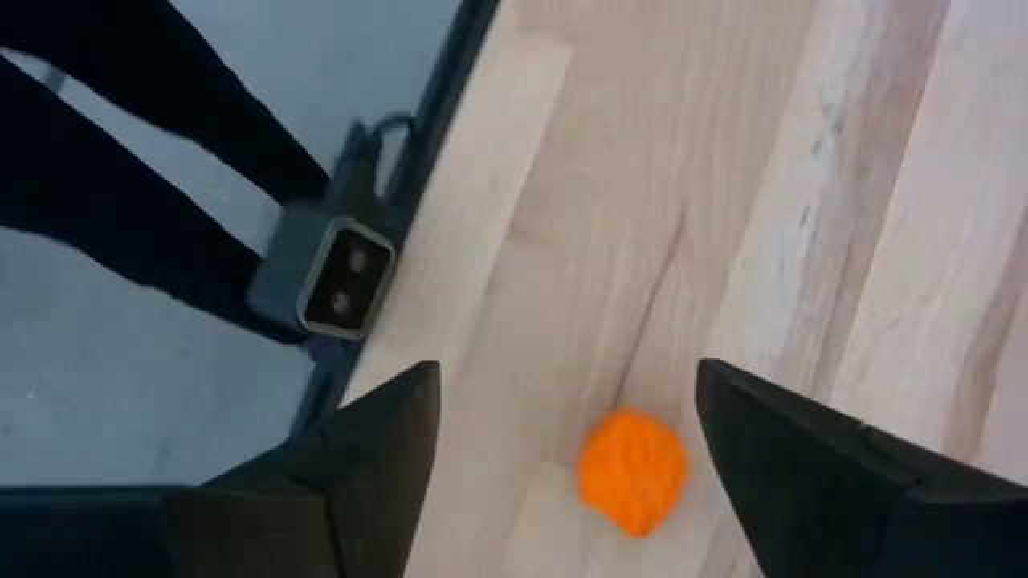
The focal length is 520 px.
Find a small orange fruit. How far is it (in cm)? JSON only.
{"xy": [635, 471], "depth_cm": 17.2}
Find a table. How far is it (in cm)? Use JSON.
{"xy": [802, 191], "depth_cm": 20.2}
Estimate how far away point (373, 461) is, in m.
0.070
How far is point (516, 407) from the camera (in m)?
0.213
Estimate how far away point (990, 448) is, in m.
0.175
